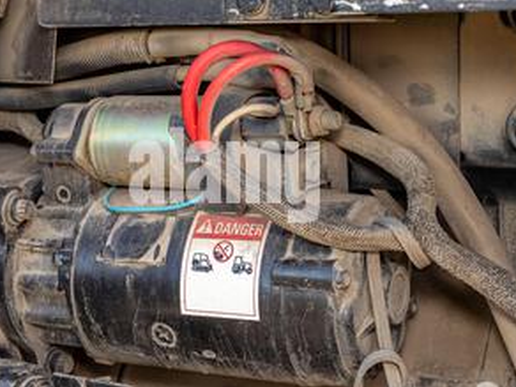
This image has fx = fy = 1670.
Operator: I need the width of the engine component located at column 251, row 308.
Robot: Somewhere near 103 millimetres.
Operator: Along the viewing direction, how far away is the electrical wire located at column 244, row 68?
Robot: Maybe 1058 millimetres.
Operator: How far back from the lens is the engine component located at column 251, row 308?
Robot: The camera is 1089 millimetres from the engine component located at column 251, row 308.
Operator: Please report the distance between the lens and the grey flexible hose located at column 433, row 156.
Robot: Somewhere near 1118 millimetres.
